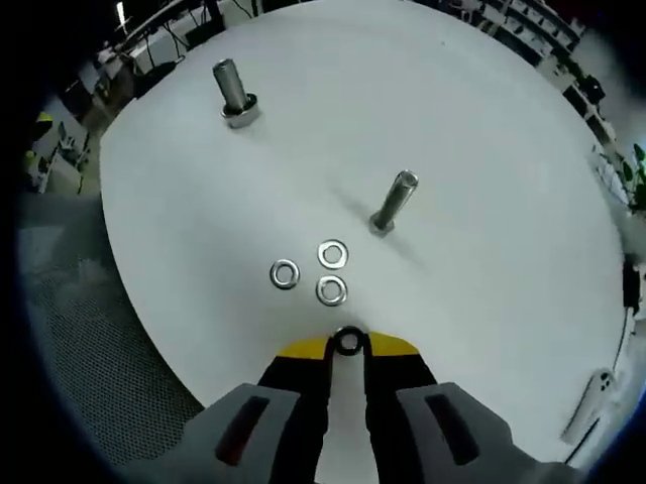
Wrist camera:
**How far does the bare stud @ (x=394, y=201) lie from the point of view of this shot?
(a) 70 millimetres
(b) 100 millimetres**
b

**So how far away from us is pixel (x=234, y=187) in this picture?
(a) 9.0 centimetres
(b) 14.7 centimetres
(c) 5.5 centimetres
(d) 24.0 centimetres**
b

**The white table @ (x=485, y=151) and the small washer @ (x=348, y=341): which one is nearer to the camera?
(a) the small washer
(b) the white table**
a

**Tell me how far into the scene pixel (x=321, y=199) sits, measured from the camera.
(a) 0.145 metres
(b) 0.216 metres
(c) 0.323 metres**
a

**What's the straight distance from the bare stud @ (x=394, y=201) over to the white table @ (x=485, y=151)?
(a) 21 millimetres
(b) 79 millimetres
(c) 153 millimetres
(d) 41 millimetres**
c

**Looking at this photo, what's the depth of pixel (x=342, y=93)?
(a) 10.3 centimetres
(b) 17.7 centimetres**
b

